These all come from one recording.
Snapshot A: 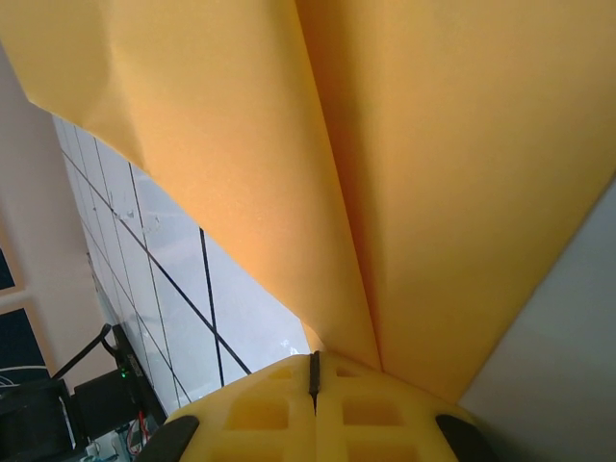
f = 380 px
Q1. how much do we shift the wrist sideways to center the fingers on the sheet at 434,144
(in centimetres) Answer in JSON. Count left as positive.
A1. {"left_cm": -1.7}

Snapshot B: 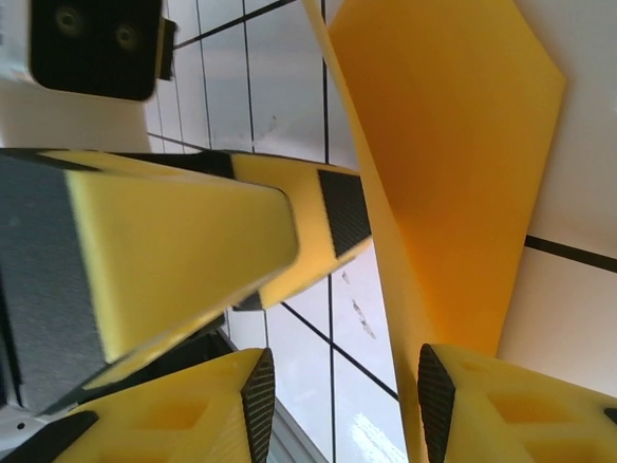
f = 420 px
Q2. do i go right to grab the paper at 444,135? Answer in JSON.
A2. {"answer": true}

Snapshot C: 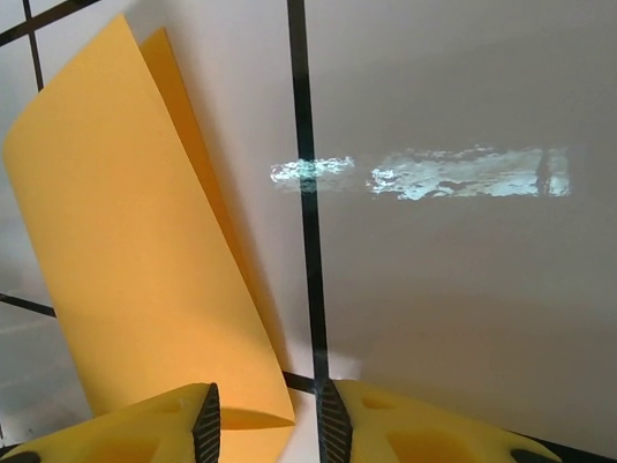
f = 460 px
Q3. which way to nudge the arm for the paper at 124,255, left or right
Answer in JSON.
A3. {"answer": "left"}

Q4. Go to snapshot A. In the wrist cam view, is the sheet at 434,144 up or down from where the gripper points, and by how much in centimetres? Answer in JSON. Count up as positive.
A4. {"up_cm": 5.9}

